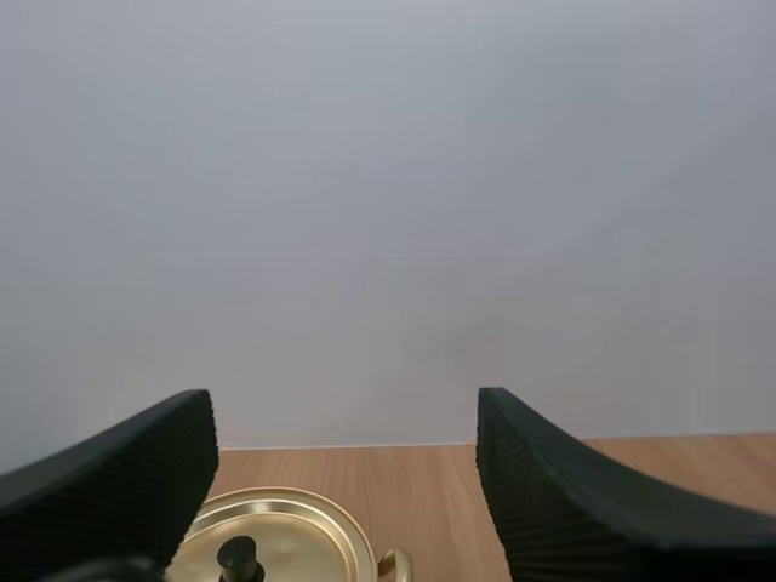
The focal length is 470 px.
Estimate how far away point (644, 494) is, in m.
0.07
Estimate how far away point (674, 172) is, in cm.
44.4
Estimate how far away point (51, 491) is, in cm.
6.6
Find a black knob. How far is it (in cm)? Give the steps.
Location: (238, 560)
Endpoints: (217, 558), (256, 558)
Size in the image = 256 - 217 = 39 px
Real size ≈ 2.2 cm
Depth = focal length * real size / size in the image = 470 * 2.2 / 39 = 26.5 cm
